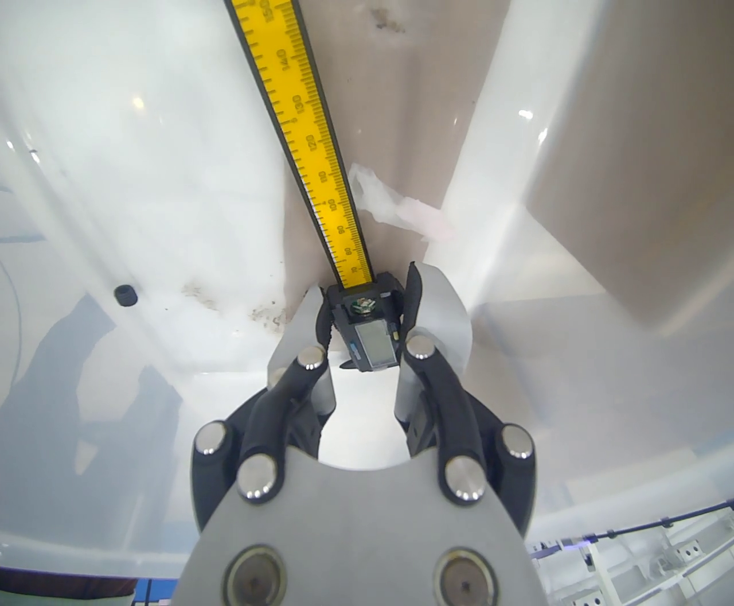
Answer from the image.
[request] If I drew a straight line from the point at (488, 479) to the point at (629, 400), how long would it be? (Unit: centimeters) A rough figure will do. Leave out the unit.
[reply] 4
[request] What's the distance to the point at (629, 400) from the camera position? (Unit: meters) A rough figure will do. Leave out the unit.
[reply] 0.07
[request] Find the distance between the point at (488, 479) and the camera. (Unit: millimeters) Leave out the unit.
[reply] 63
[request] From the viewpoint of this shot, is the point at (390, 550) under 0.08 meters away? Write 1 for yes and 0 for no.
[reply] 1
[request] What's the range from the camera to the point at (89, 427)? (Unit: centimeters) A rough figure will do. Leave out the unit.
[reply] 11
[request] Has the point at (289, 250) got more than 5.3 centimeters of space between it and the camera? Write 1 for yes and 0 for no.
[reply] 1
